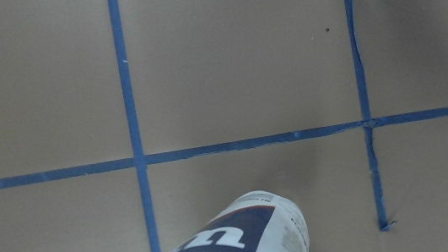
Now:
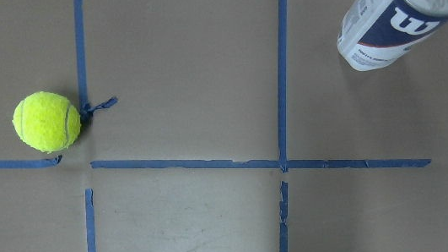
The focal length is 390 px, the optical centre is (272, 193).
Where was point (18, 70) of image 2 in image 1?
out of view
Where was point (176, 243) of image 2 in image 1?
out of view
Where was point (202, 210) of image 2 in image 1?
out of view
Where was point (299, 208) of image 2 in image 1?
out of view
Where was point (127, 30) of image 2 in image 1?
out of view
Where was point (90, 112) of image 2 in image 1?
out of view
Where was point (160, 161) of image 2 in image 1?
out of view
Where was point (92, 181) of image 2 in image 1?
out of view
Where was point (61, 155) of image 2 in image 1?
out of view
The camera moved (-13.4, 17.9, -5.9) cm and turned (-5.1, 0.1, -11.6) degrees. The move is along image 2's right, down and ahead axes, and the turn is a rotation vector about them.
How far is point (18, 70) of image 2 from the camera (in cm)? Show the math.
Match in image 1: out of view, so can't triangulate
Depth ≈ 46.2 cm
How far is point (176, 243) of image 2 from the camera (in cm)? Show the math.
Match in image 1: out of view, so can't triangulate
Depth ≈ 49.2 cm
